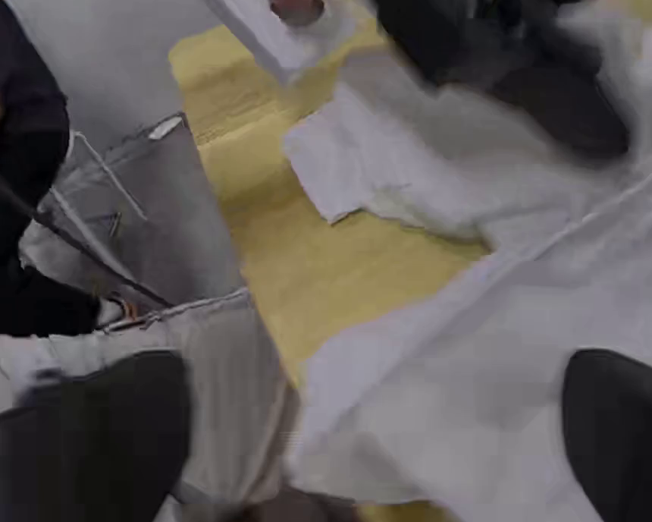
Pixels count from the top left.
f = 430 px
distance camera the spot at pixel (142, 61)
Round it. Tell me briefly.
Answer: I'd say 145 centimeters.
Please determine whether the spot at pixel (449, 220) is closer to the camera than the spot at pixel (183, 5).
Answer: Yes
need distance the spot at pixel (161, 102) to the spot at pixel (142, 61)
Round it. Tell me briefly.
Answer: That's roughly 20 centimeters.
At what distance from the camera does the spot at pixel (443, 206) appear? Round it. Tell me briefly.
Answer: Maybe 25 centimeters.
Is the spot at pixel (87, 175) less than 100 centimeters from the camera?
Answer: No
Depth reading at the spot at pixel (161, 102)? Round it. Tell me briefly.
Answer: About 162 centimeters.
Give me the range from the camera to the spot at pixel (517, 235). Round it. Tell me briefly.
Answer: Roughly 23 centimeters.
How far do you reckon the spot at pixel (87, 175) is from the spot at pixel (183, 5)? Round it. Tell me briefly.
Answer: roughly 77 centimeters
